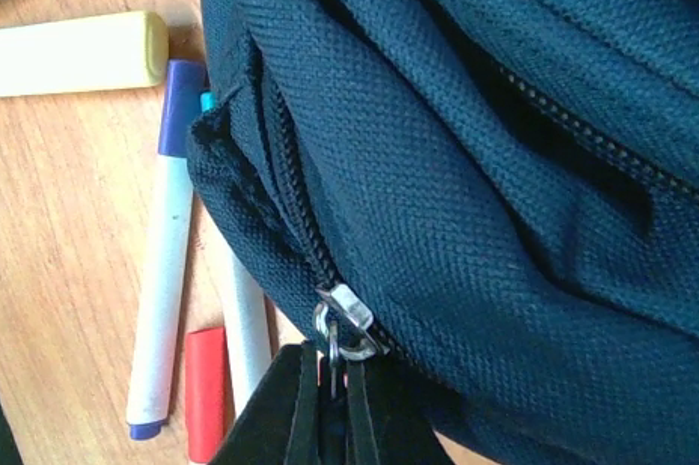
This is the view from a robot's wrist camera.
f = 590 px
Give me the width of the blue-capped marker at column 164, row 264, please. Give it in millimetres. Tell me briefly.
12 millimetres, roughly.
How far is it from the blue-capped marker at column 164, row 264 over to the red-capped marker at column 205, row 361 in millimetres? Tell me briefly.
Estimated: 33 millimetres.
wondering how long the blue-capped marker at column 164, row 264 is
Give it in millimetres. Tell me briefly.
122 millimetres or so.
